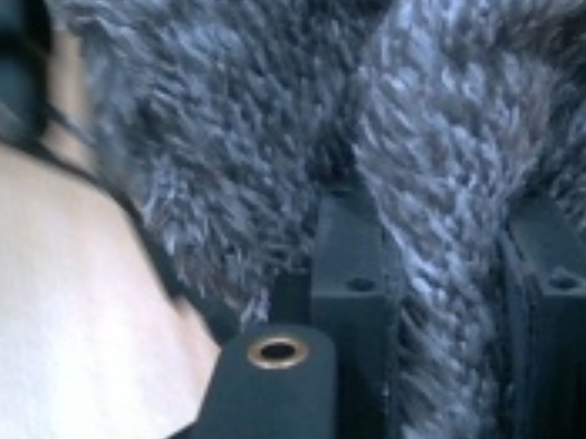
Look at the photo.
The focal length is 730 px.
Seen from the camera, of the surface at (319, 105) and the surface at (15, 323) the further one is the surface at (15, 323).
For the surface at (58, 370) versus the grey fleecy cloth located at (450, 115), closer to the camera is the grey fleecy cloth located at (450, 115).
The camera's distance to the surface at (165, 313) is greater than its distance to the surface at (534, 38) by 14.8 cm.
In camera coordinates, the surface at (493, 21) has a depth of 8.3 cm.
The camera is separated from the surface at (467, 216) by 8.4 cm.
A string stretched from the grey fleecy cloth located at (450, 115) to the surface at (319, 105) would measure 1.9 cm.
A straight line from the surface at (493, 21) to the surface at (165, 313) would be 17.0 cm long.
